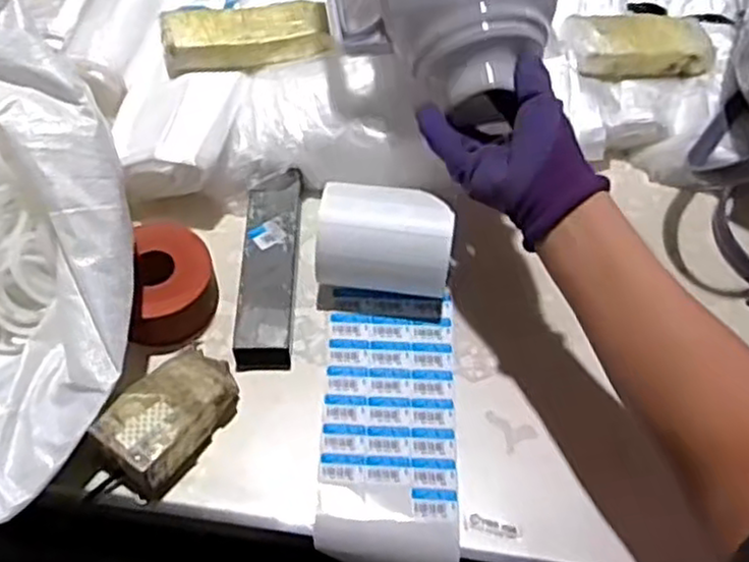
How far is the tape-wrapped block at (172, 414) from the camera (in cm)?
58.3
